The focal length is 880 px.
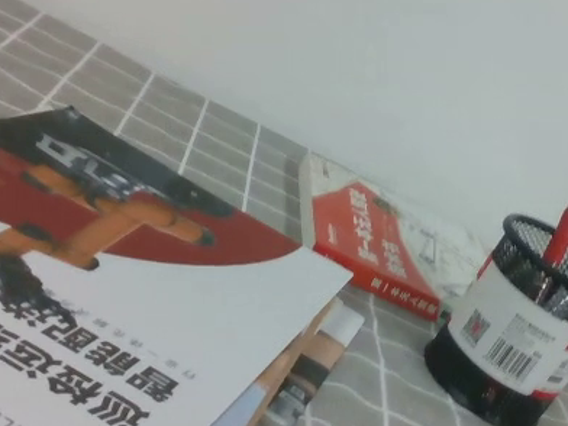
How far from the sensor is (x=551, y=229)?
0.549 metres

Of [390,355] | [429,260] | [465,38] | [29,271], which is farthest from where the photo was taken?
[465,38]

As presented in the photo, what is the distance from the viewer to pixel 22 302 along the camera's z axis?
0.380 m

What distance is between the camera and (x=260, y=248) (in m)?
0.525

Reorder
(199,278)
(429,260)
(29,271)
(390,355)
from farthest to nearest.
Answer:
1. (429,260)
2. (390,355)
3. (199,278)
4. (29,271)

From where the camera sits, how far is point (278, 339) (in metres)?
0.438

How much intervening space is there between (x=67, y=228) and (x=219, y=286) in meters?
0.081

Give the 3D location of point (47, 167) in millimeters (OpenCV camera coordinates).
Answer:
(-131, -25, 503)

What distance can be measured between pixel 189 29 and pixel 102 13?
0.239 feet

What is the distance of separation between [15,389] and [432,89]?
0.524 m

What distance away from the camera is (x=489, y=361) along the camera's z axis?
50.4cm

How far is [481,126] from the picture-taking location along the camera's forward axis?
2.552 feet

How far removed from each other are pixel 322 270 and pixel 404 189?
0.294 meters

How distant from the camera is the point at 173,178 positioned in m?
0.562

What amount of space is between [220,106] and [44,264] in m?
0.389

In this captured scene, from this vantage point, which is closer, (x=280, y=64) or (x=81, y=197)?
(x=81, y=197)

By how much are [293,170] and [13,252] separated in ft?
1.128

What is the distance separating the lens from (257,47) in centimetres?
76.4

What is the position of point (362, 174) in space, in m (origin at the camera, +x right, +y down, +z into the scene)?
(0.073, -0.036, 0.805)

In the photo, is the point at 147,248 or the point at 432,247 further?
the point at 432,247

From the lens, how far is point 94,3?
2.492 ft

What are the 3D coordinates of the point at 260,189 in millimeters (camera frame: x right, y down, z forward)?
(-18, -18, 652)
